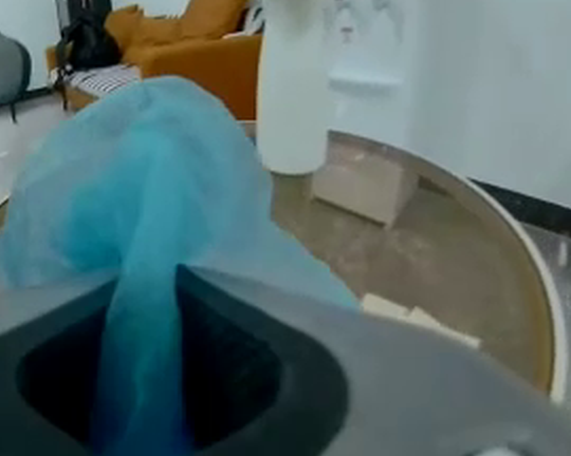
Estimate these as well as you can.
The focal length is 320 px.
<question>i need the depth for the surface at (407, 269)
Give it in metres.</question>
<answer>Approximately 0.325 m</answer>
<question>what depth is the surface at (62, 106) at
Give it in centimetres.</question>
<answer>Approximately 215.8 cm</answer>
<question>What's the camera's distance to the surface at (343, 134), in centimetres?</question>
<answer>Approximately 52.9 cm</answer>
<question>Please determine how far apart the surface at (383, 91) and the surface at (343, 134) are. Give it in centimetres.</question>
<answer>Approximately 42.1 cm</answer>
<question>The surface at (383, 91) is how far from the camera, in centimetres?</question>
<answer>Approximately 85.0 cm</answer>
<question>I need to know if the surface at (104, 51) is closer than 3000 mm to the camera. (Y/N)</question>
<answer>Y</answer>
